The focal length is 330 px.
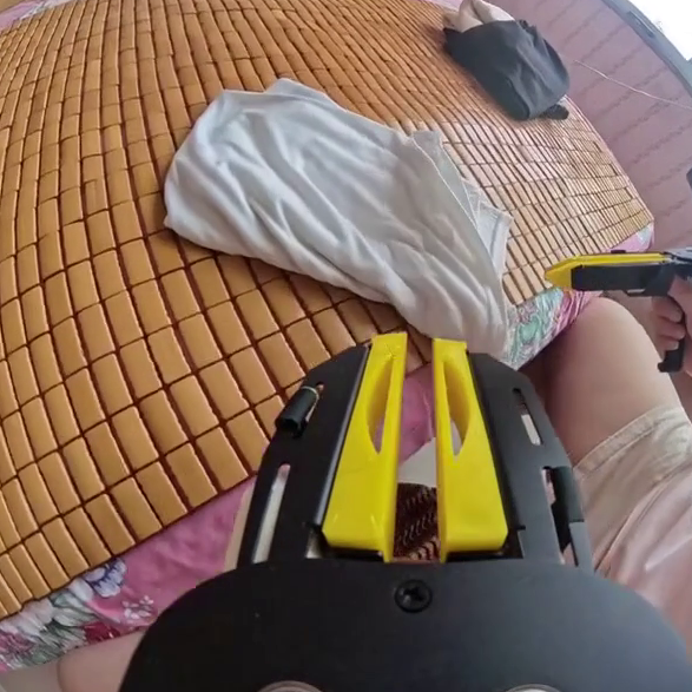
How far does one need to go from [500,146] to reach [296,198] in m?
0.39

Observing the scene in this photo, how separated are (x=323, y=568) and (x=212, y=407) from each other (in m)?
0.20

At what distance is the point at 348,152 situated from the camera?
31.6cm

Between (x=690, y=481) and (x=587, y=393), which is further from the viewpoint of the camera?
(x=587, y=393)

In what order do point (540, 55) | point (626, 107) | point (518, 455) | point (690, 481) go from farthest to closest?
point (626, 107)
point (540, 55)
point (690, 481)
point (518, 455)

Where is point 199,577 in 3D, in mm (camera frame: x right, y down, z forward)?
(-115, 164, 201)

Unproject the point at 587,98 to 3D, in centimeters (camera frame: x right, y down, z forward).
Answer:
(101.5, -113.5, 95.9)

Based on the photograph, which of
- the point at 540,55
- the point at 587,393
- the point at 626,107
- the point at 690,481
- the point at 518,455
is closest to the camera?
the point at 518,455

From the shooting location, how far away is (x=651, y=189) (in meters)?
0.92

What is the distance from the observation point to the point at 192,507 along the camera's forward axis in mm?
212

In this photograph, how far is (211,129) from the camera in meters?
0.29

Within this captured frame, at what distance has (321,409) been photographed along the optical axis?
0.09m

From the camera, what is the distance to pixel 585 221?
473 millimetres

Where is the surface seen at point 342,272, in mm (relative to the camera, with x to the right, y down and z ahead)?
(-4, -63, 287)

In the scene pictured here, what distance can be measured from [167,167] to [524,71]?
666 mm

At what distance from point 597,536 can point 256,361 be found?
1.170 feet

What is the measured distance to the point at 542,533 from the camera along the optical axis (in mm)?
53

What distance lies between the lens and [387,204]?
0.31 metres

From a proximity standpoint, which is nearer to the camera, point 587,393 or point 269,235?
point 269,235

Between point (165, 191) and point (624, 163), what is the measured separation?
65.49 inches

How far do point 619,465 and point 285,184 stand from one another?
0.46m

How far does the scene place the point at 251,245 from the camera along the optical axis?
26.9cm

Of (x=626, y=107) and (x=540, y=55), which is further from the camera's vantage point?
(x=626, y=107)
